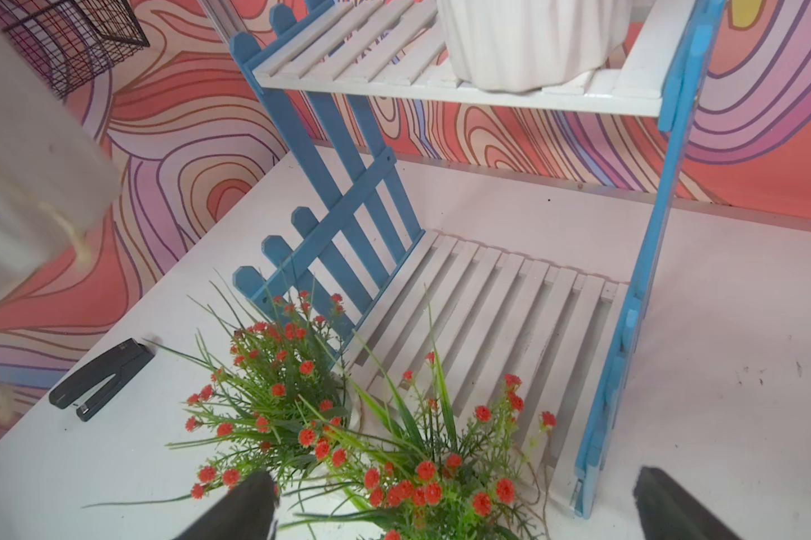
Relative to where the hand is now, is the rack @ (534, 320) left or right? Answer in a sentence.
To grasp the rack @ (534, 320), the jaws have to slide right.
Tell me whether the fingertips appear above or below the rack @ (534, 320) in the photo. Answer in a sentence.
In the photo, the fingertips are below the rack @ (534, 320).
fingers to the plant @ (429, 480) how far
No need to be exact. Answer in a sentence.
The distance from the fingertips to the plant @ (429, 480) is 11 centimetres.
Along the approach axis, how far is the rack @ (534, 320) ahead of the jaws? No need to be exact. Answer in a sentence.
The rack @ (534, 320) lies ahead of the gripper tips, along the gripper axis, by 30 centimetres.
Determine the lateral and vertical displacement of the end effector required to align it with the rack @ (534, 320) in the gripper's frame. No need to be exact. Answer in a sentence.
In the end effector's frame, pointing the fingers straight at the rack @ (534, 320) calls for a shift of 8 centimetres right and 14 centimetres down.
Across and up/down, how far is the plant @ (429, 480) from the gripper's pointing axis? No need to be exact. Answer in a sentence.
The in-plane displacement from the gripper axis to the plant @ (429, 480) amounts to 2 centimetres left and 9 centimetres down.
